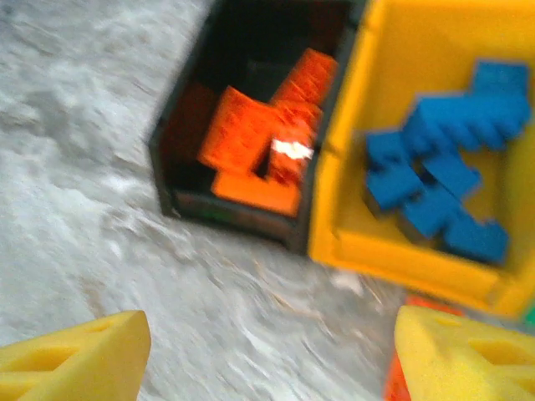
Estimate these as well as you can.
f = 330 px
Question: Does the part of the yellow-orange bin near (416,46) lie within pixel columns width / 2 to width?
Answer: yes

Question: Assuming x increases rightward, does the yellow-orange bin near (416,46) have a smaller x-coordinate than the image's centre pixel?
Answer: no

